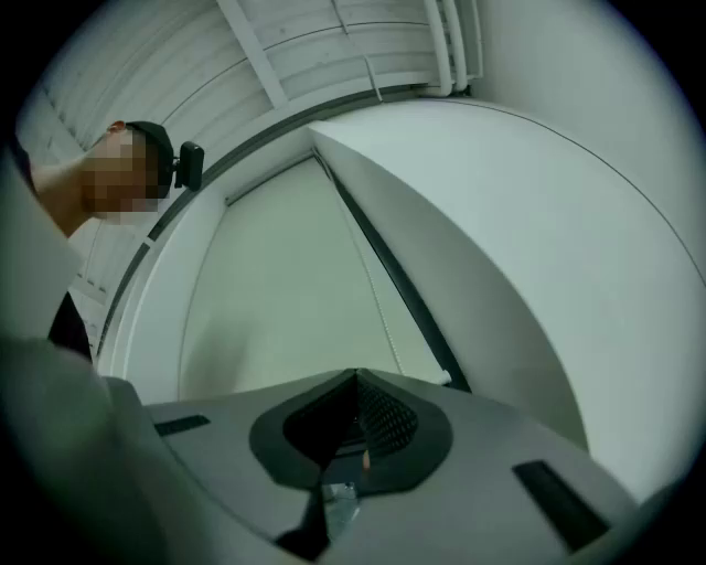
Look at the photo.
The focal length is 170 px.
**I'd like to know which is nearer the camera: point (209,191) or point (257,169). Answer in a sentence.**
Point (209,191) is closer to the camera.

**What depth does the camera see point (292,147) at? No need to be exact. Answer in a sentence.**
I'd estimate 933 mm.

**In this picture, how far from the camera is point (257,152)? No need to be exact. Answer in a sentence.**
That's 878 mm.

**Point (217,187) — depth? No need to be exact. Answer in a sentence.**
The camera is 915 mm from point (217,187).

**Compute the depth of point (325,168) in camera coordinates. No need to be exact. Tell me briefly.**
Somewhere near 809 mm.

**Estimate how far point (209,191) lies from point (257,152) in the physical scene. No need to be exact. Tell me briefly.**
About 422 mm.

**Checking: how far is point (291,139) from my camera right now? No need to be exact. Tell me briefly.**
893 mm from the camera.

